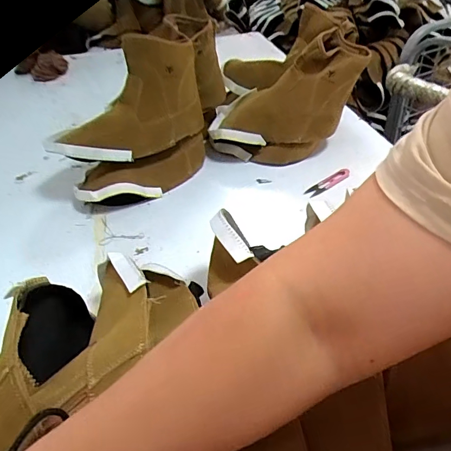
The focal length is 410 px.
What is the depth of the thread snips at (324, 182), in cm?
71.3
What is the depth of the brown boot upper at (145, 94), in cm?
68.0
